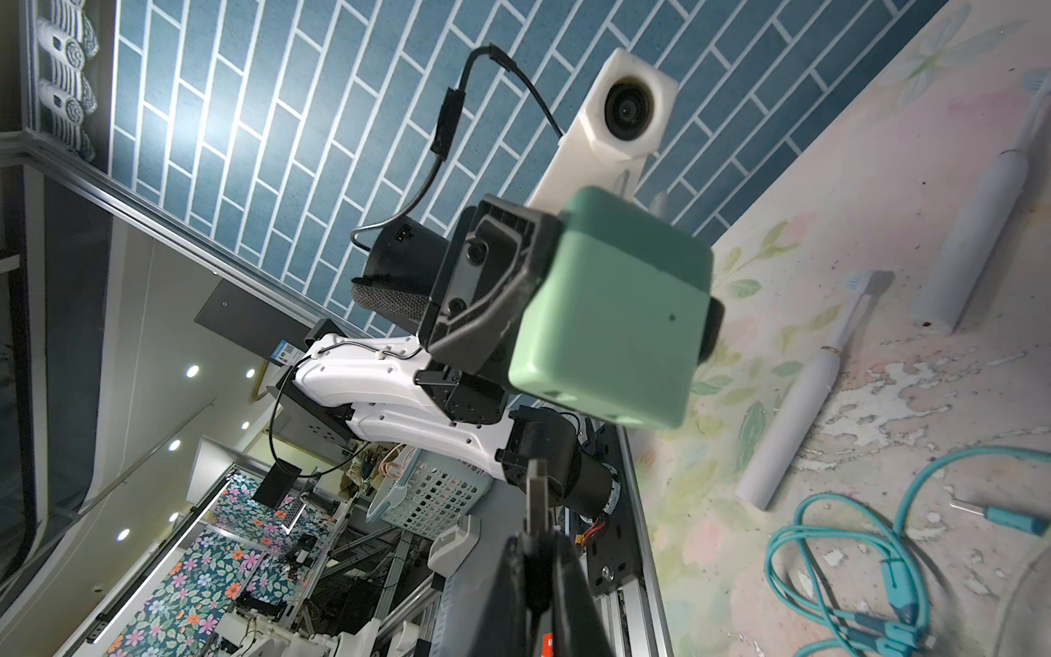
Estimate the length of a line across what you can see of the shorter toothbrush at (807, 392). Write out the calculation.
Physical span ≈ 21.9 cm
Edge pixels: (749, 502), (872, 271)
Apparent span = √((872 − 749)² + (502 − 271)²) = 262 px
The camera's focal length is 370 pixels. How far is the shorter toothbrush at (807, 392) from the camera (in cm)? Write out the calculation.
Depth = focal length × physical span / apparent span = 370 × 21.9 / 262 = 30.9 cm
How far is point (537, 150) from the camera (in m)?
0.54
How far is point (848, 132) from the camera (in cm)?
44.0
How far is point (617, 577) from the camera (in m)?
0.38
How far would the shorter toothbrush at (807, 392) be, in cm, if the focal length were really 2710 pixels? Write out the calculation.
Depth = focal length × physical span / apparent span = 2710 × 21.9 / 262 = 226.5 cm
